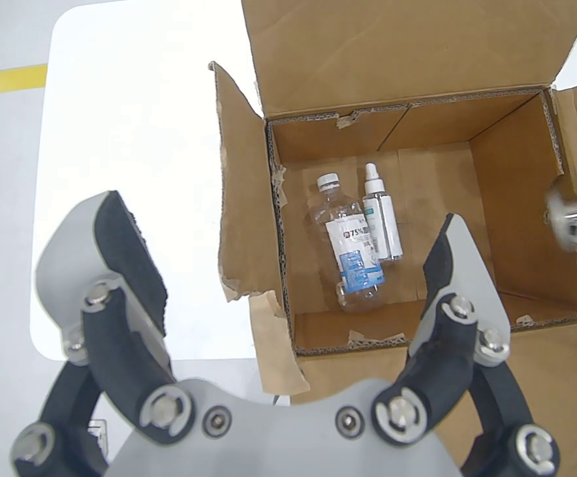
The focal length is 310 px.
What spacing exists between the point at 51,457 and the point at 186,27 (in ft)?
1.917

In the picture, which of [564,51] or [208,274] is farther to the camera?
[208,274]

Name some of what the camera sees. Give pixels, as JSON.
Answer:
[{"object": "clear bottle", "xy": [337, 210]}]

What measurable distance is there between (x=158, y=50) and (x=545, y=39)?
0.523 meters

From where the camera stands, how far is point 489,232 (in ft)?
1.447

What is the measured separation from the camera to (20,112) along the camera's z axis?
109.2cm

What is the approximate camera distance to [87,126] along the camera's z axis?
18.82 inches

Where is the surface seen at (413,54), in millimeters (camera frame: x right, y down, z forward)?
(113, -165, 261)

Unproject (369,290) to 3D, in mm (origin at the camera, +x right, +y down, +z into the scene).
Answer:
(100, 64, 396)

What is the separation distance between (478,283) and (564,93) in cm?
34.6

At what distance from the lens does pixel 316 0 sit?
0.711 ft

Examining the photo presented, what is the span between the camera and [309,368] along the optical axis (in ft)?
0.975

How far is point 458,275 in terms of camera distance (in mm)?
94

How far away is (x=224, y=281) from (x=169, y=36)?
491 mm

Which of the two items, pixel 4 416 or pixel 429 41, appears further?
pixel 4 416

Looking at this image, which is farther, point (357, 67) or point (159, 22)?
point (159, 22)

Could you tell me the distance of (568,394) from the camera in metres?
0.262

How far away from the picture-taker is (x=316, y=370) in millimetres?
296
